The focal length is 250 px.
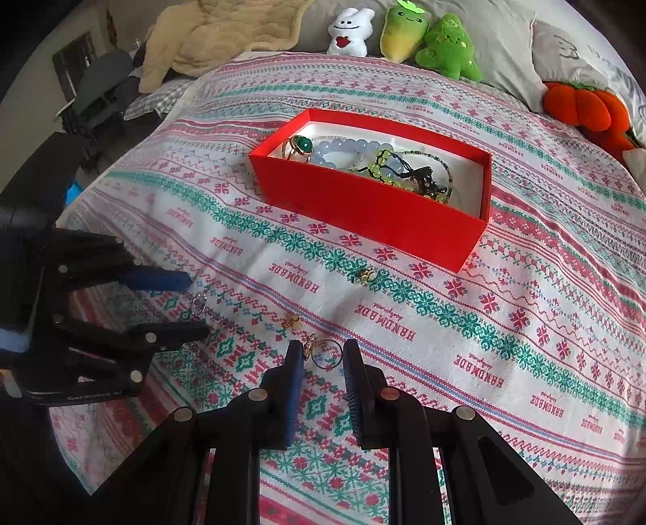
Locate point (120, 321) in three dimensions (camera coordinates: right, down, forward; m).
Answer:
(-0.168, 0.031, 0.153)

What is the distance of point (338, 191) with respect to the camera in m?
0.161

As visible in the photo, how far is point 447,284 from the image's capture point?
0.162 meters

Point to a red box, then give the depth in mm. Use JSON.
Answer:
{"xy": [375, 210], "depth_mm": 160}

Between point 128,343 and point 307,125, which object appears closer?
point 128,343

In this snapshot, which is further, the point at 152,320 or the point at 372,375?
the point at 152,320

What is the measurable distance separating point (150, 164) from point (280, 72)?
33.6 cm

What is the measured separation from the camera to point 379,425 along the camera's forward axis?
2.70 inches

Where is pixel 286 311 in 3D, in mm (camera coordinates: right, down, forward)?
(-25, 18, 164)

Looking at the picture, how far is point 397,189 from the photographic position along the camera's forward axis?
0.135 meters

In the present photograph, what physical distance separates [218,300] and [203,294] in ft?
0.052

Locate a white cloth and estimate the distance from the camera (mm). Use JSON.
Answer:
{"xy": [525, 323], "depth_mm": 134}

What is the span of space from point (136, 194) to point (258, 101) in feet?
0.747

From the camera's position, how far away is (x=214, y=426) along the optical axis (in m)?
0.065

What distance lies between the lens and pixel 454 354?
135 mm

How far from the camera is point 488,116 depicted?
9.81 inches

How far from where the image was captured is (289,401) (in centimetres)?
7.8

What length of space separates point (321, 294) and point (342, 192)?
0.232 ft

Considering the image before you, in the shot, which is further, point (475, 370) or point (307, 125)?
point (307, 125)
